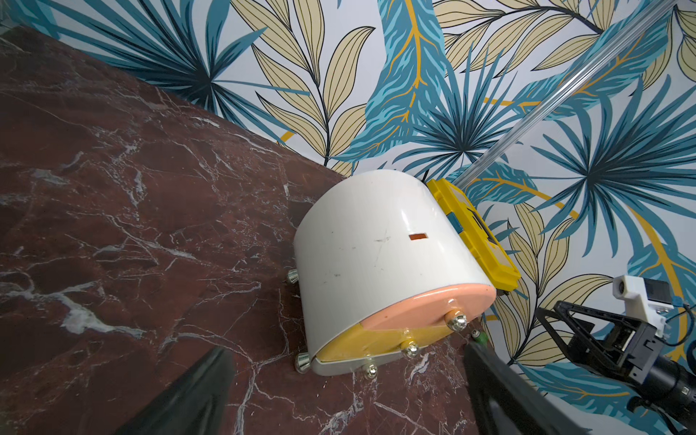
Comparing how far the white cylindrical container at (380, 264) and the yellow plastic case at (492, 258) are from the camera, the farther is the yellow plastic case.
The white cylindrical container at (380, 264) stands 0.25 meters high.
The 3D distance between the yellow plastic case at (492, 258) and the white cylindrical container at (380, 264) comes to 0.51 meters.
